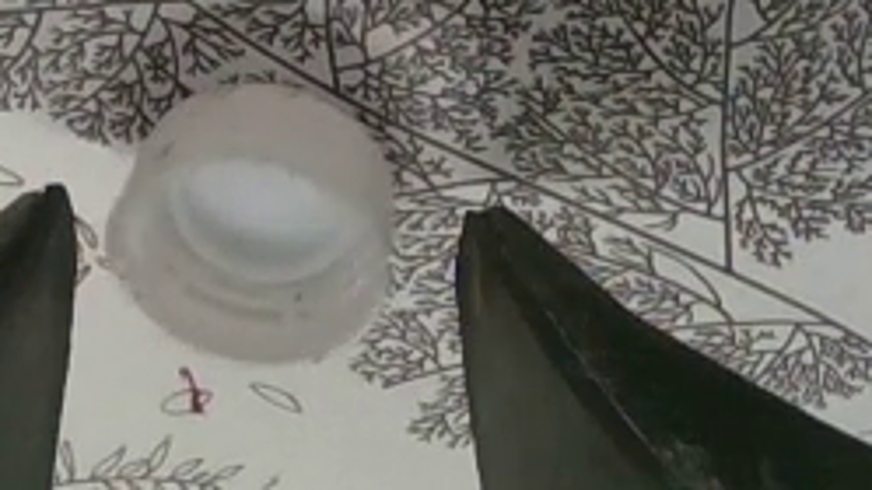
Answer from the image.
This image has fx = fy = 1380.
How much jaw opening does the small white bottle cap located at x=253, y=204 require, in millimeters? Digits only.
32
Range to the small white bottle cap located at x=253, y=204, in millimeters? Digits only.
150
